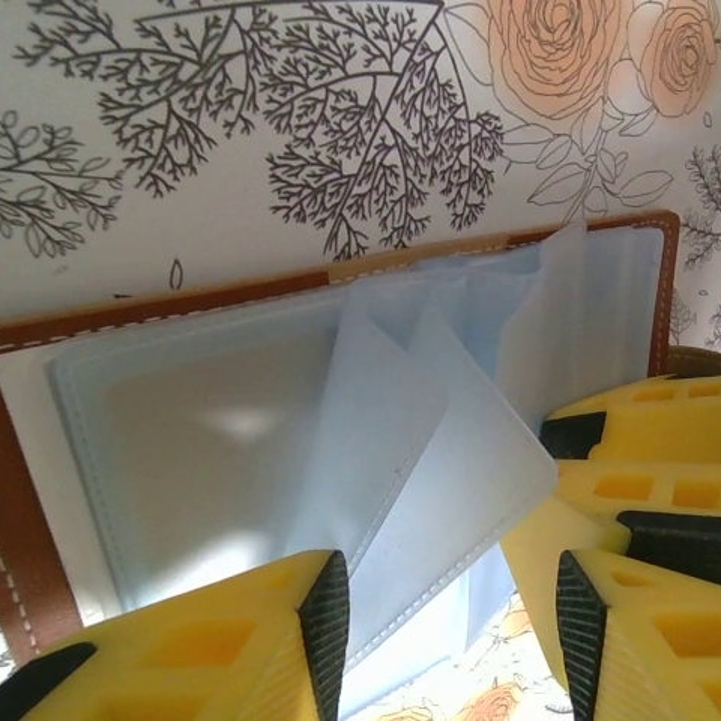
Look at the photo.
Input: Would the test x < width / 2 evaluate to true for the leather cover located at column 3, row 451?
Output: yes
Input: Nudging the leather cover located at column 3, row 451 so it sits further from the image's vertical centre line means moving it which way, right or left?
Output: left
